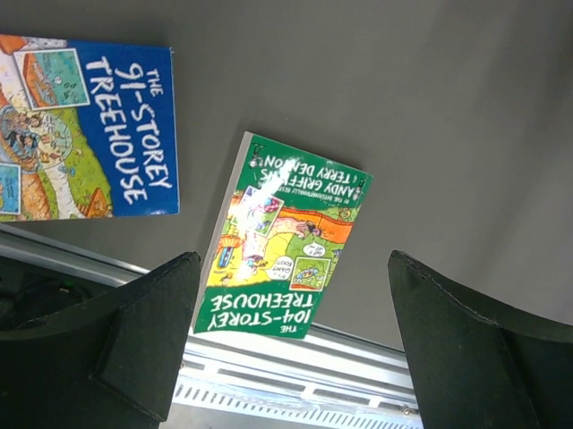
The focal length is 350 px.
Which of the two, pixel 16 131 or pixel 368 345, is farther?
pixel 368 345

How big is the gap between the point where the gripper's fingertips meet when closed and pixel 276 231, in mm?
186

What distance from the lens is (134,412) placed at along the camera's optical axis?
91 millimetres

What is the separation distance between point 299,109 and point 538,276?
1.451 feet

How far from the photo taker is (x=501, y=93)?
383 millimetres

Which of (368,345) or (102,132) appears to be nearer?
(102,132)

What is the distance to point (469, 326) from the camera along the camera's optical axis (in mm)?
80

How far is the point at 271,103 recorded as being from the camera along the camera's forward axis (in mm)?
318

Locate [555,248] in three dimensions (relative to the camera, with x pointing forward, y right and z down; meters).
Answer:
(0.497, 0.380, 0.048)

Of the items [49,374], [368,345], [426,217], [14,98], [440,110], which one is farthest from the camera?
[368,345]

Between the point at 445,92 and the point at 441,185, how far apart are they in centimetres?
10.3

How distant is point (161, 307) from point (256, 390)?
36.5cm

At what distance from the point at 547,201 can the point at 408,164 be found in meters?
0.230

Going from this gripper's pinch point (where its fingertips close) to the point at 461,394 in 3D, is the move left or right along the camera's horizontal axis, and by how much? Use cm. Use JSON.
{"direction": "right", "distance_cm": 4.1}

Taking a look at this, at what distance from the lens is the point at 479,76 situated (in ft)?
1.208

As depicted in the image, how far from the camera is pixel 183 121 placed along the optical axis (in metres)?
0.302

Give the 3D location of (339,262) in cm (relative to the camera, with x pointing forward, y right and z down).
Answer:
(39.9, 5.5, 5.4)

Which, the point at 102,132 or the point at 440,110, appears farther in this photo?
the point at 440,110

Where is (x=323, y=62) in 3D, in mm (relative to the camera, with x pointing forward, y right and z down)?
(318, 30, -140)

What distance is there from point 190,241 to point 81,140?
0.128 metres

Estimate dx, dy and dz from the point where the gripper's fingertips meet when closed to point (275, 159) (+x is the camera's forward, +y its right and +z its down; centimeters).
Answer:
(16.1, -1.5, -6.8)

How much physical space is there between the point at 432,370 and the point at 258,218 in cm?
23.6

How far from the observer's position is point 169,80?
0.878 ft

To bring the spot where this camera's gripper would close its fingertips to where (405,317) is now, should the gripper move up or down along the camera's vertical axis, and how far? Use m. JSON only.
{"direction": "down", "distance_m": 0.019}

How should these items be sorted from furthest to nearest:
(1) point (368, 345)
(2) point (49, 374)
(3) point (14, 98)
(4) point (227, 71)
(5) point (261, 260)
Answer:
1. (1) point (368, 345)
2. (5) point (261, 260)
3. (4) point (227, 71)
4. (3) point (14, 98)
5. (2) point (49, 374)

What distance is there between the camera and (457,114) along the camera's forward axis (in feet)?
1.233

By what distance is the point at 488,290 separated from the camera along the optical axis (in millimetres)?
487
